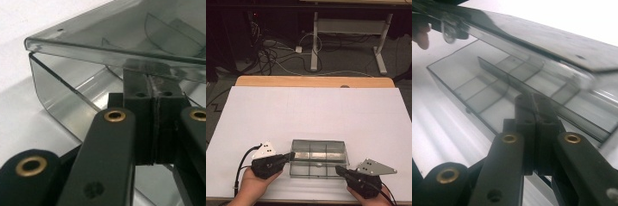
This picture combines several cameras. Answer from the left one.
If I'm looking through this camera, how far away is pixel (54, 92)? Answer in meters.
0.142m
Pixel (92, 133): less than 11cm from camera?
Yes
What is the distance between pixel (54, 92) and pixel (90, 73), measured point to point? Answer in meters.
0.057m
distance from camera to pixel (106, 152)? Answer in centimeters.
6.2cm
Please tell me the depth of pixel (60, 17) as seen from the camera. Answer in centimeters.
23.6cm
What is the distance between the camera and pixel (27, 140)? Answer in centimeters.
15.5cm
